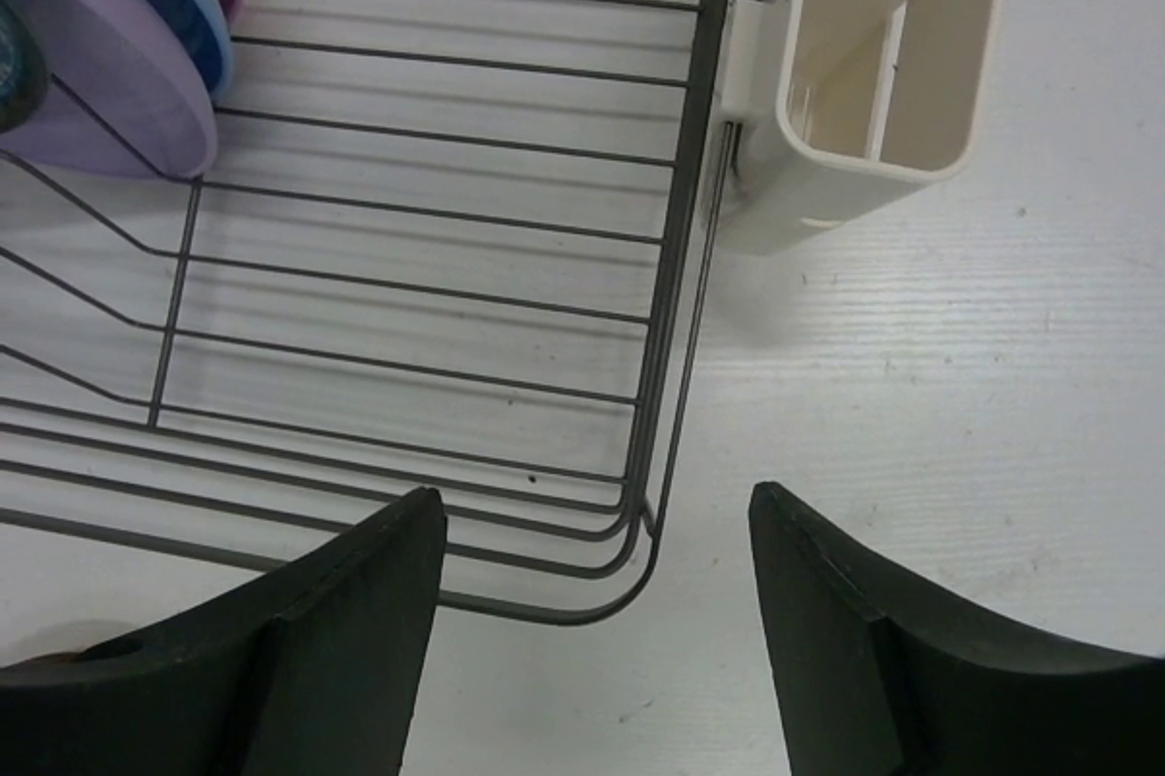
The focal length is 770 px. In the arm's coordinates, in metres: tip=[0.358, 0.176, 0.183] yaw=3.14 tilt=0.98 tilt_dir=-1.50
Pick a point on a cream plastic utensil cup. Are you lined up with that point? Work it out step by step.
Cream plastic utensil cup: at (881, 68)
Where the gripper would land, going straight down: (655, 489)
Gap right in the picture ≈ 0.069 m
Gap up in the picture ≈ 0.110 m
Picture right, in the arm's axes = (cos(yaw), sin(yaw)) = (cos(3.14), sin(3.14)) = (-1.000, 0.002)
Picture up, in the arm's axes = (-sin(yaw), cos(yaw)) = (-0.002, -1.000)
Move = gap right * picture right + gap up * picture up = 0.069 * (-1.000, 0.002) + 0.110 * (-0.002, -1.000) = (-0.069, -0.110) m
Goal = tip + move = (0.358, 0.176) + (-0.069, -0.110) = (0.289, 0.066) m
Distance to move = sqrt((-0.069)^2 + (-0.110)^2) = 0.130 m
Lined up (within 0.02 m)? 0.130 >= 0.02, so no
